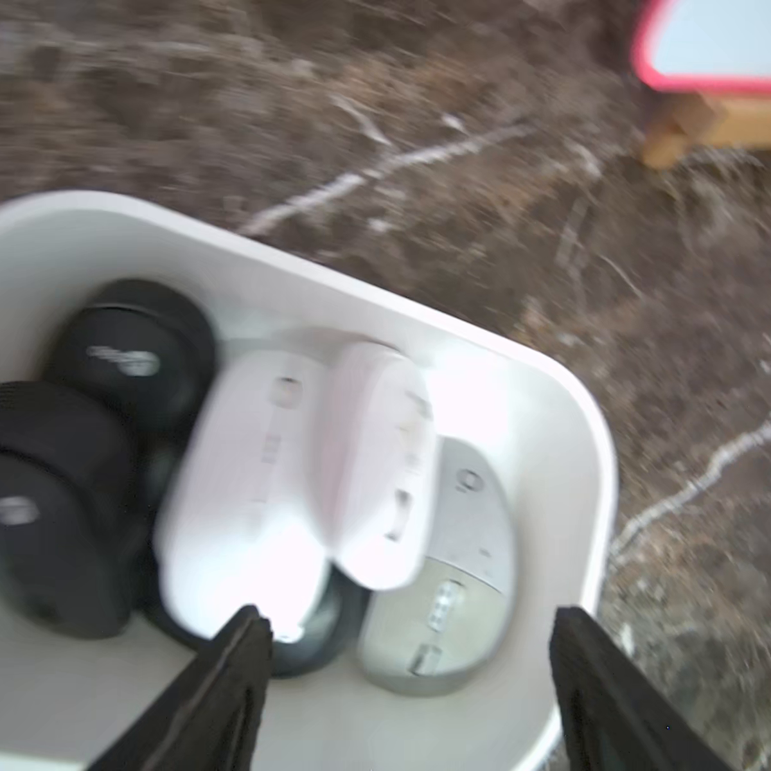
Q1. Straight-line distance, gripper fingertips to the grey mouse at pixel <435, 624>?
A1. ~0.114 meters.

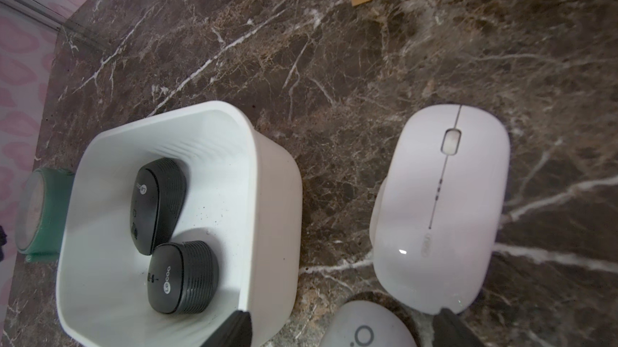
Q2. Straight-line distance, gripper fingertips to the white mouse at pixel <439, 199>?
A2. ~0.072 meters.

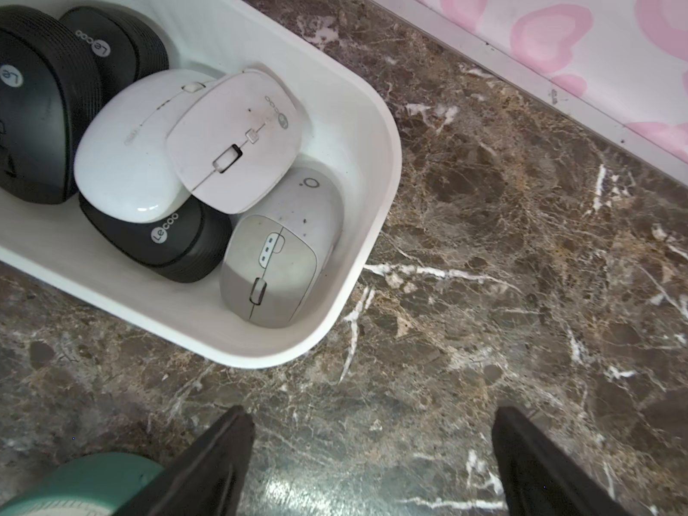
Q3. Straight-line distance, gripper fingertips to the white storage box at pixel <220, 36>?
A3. ~0.225 meters.

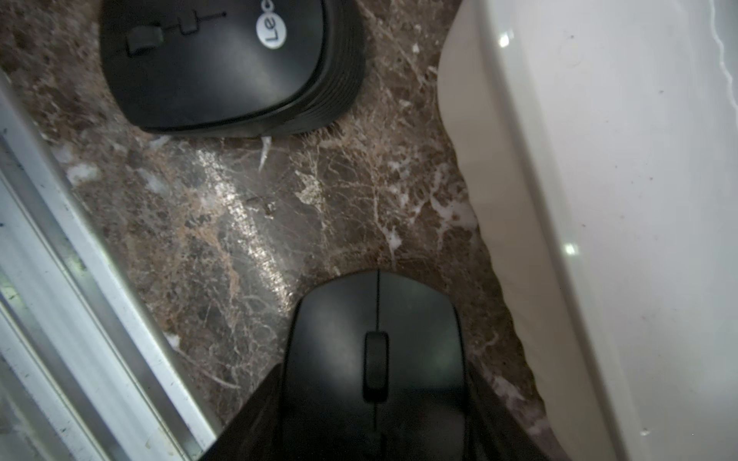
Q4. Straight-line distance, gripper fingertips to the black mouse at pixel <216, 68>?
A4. ~0.114 meters.

